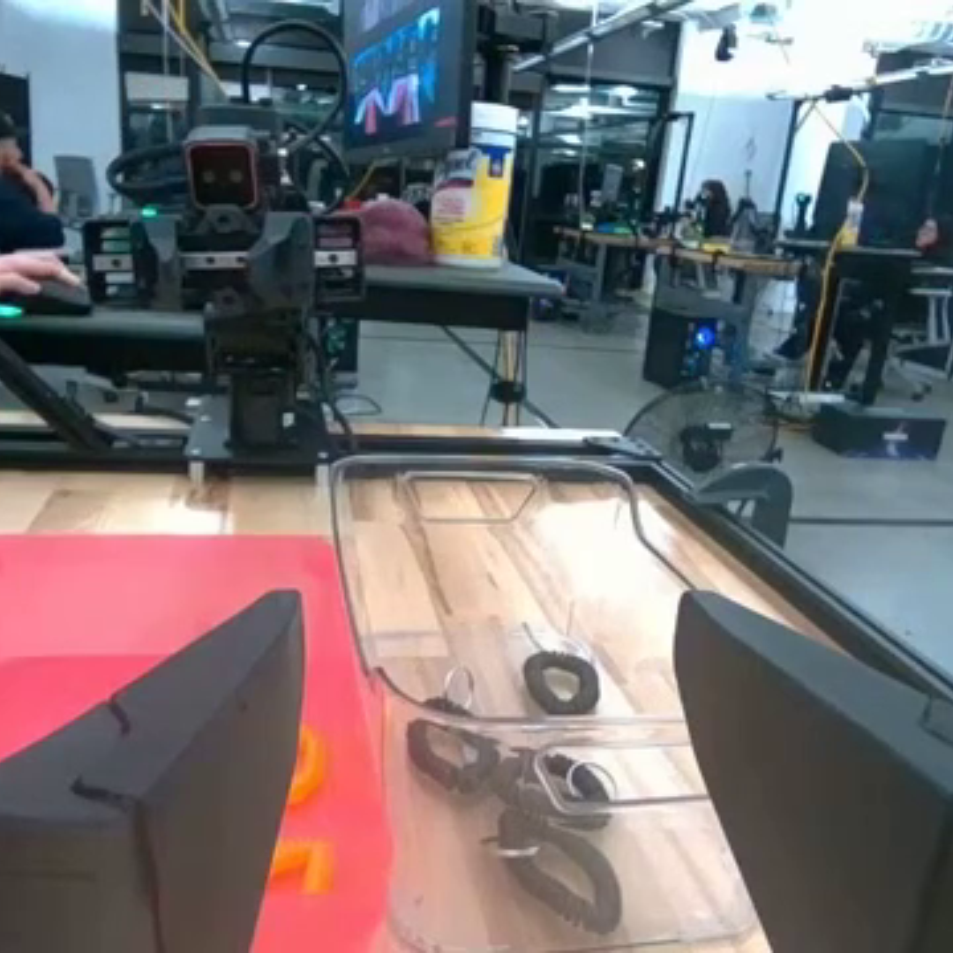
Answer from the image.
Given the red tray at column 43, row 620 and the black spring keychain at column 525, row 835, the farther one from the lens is the red tray.
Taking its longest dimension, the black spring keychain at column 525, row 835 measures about 0.059 metres.
